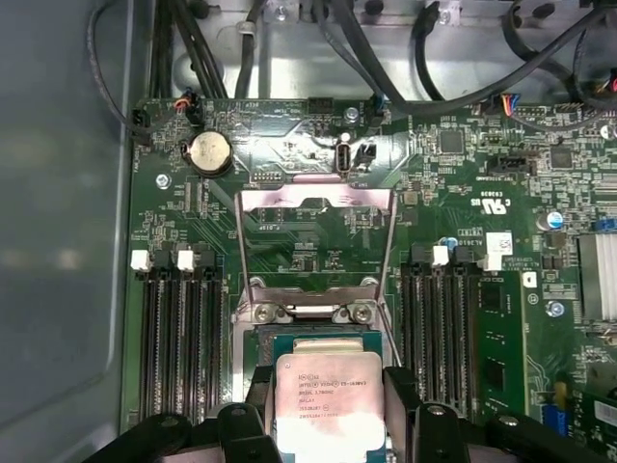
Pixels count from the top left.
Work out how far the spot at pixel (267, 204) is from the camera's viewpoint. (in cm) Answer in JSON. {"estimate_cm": 14.4}
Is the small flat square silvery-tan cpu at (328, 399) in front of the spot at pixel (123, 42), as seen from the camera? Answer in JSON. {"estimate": true}
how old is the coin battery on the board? i can't tell its age from the photo.
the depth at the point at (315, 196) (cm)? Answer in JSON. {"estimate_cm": 14.1}
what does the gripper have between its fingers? a square metal-topped cpu
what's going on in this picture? a black gripper is at a computer processor over a green motherboard, with memory slots on both sides, a round coin battery and cables running along the top.
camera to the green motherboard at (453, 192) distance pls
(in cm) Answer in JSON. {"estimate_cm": 19.4}
